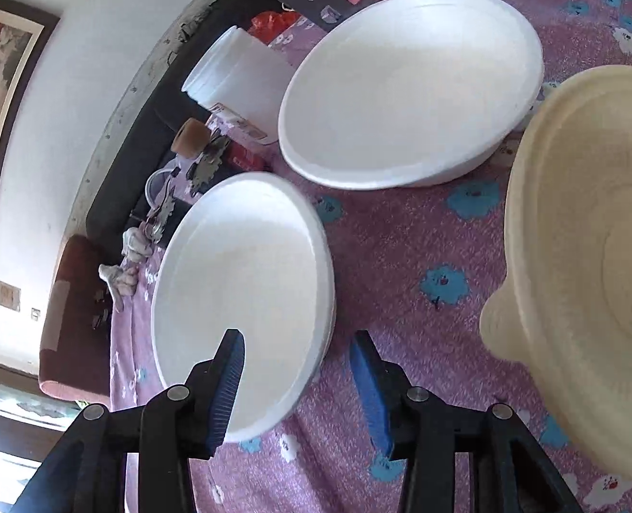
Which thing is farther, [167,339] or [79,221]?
[79,221]

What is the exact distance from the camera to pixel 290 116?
16.9cm

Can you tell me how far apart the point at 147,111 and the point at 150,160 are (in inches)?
9.70

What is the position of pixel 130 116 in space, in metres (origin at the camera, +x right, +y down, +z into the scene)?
(-0.955, -0.746, 1.191)

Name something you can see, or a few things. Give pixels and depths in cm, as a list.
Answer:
- white foam bowl (242, 298): 20.3 cm

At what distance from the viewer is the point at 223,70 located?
0.206 metres

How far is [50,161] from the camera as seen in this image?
108.5cm

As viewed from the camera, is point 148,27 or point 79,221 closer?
point 148,27

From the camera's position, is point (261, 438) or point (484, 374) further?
point (261, 438)

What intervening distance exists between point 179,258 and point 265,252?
68mm

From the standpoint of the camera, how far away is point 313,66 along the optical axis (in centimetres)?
17.4

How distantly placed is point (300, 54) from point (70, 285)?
1591 mm

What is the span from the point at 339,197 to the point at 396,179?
0.094m

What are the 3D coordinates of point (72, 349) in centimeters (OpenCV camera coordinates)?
(-111.9, 43.0, 96.0)

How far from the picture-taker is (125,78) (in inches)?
41.48

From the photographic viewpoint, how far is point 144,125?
1107mm

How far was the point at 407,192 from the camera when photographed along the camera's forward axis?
16.1 centimetres

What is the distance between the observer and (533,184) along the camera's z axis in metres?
0.084
